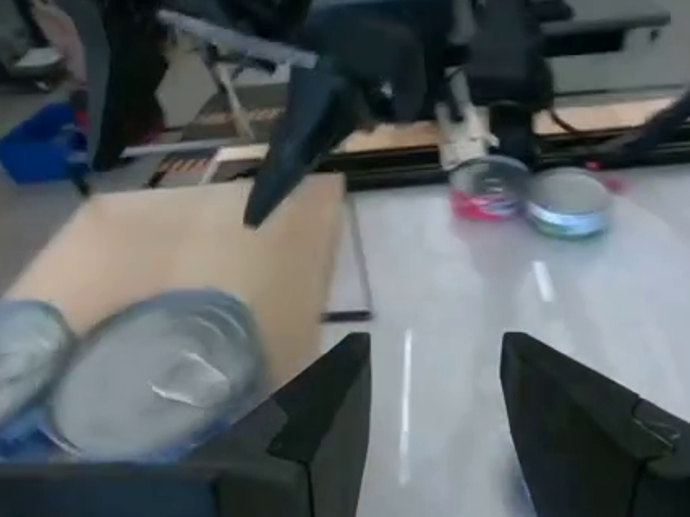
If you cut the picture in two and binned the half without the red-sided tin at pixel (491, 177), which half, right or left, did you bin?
left
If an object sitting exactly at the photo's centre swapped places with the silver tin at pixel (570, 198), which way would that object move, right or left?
right
